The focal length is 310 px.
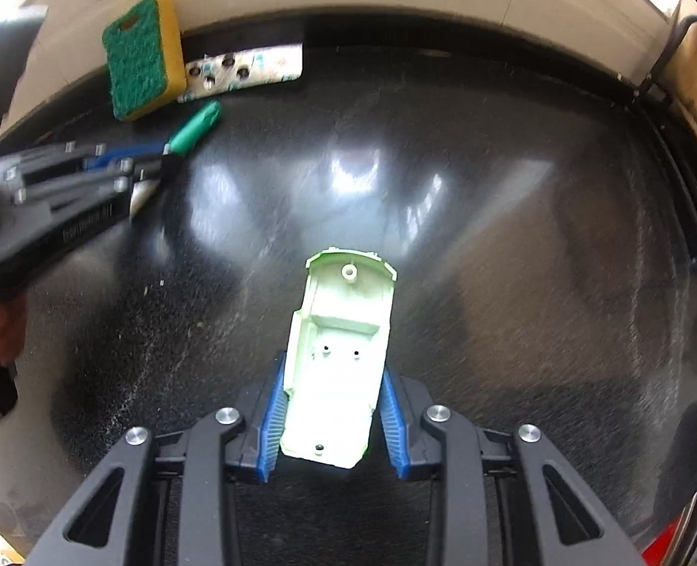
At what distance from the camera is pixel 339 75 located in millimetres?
196

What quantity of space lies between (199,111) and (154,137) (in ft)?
0.13

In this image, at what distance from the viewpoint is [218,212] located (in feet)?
0.52

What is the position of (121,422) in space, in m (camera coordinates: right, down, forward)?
(-0.125, 0.078, 0.122)

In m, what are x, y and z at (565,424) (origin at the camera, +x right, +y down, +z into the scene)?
(0.125, 0.080, 0.129)

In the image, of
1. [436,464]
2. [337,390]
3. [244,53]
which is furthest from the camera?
[244,53]

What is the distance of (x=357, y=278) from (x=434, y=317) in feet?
0.18

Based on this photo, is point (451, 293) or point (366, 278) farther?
point (451, 293)

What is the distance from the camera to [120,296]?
0.14 metres

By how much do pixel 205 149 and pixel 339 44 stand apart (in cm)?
14.9

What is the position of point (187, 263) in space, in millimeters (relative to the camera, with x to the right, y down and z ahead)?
(-87, -11, 150)

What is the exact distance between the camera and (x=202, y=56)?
189 millimetres

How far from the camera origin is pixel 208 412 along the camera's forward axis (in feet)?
0.42

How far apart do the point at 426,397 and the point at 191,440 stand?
0.224 feet

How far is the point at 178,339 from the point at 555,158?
0.28 metres

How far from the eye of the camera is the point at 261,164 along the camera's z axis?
0.17 m

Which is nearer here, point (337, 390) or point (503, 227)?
point (337, 390)

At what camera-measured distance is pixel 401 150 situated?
17.4 cm

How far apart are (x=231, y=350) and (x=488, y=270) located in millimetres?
139

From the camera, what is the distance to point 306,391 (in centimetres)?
10.3

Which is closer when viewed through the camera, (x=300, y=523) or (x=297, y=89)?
(x=300, y=523)

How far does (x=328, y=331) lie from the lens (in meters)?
0.11

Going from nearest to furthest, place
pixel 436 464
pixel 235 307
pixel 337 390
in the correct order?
pixel 436 464
pixel 337 390
pixel 235 307
